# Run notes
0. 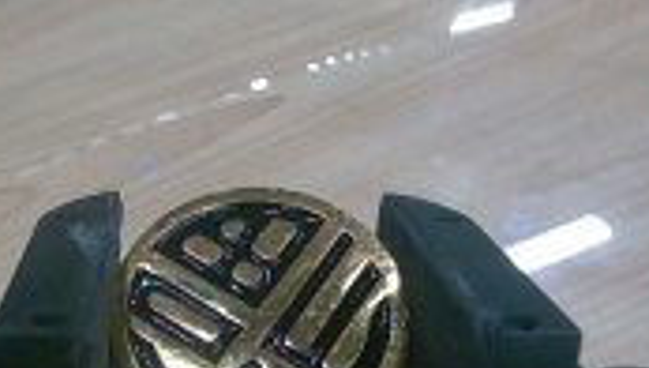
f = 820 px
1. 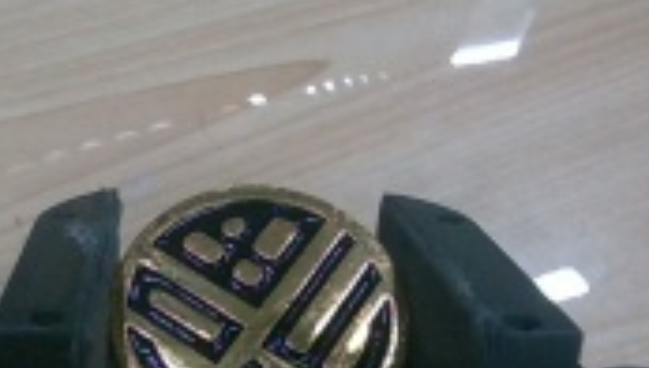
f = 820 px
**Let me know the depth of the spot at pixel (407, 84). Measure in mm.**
roughly 157 mm

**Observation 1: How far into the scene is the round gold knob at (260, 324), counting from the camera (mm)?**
roughly 75 mm

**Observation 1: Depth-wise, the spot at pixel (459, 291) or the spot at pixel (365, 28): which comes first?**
the spot at pixel (459, 291)

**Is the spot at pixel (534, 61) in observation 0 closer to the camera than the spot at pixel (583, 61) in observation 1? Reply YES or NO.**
NO

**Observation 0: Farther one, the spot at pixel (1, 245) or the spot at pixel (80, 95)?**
the spot at pixel (80, 95)

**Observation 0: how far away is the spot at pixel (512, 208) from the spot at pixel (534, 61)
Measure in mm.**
roughly 53 mm

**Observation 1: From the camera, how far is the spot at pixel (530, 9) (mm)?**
roughly 173 mm

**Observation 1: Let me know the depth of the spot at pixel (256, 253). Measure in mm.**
roughly 79 mm

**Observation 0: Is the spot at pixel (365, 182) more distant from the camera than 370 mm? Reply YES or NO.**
NO

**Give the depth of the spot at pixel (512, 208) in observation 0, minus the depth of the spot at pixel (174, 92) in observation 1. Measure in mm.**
62 mm

